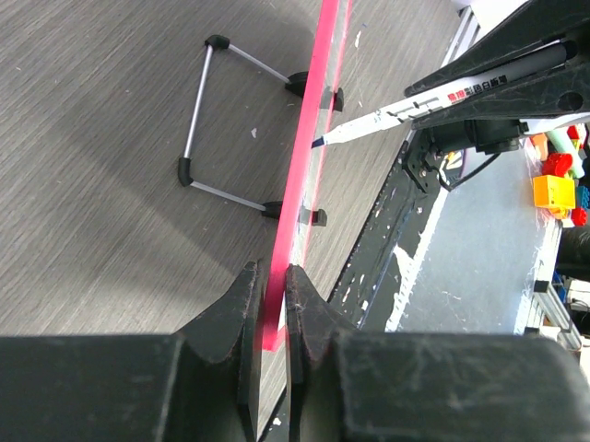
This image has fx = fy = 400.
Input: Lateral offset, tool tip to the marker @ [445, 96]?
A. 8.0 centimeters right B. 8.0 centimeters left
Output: A. 8.0 centimeters right
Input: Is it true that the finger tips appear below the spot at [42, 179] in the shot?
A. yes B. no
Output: A. yes
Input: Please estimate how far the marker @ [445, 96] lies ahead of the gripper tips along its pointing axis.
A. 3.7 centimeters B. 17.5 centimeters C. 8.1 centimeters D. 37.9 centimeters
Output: C. 8.1 centimeters
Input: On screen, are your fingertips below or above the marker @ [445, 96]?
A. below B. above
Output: A. below
